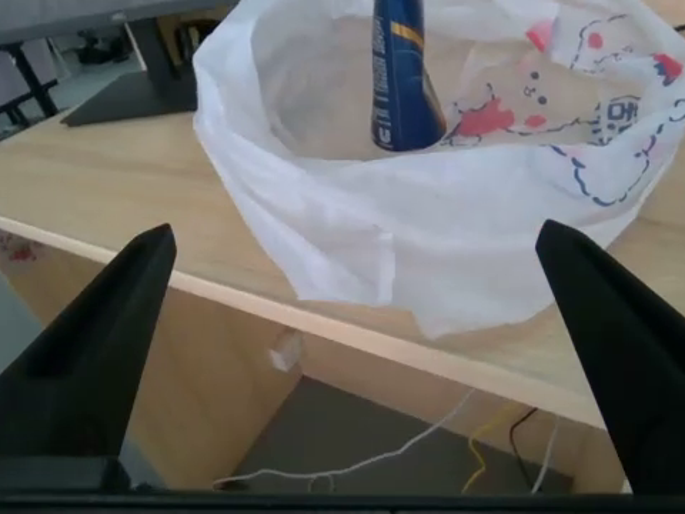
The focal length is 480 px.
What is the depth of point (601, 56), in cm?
32.9
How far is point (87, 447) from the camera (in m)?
0.077
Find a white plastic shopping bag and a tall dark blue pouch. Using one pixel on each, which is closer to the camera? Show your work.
White plastic shopping bag: at (443, 244), depth ≈ 23.3 cm
Tall dark blue pouch: at (401, 72), depth ≈ 30.3 cm
Compare the depths: 23.3 < 30.3
Closer: white plastic shopping bag
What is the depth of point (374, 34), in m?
0.298
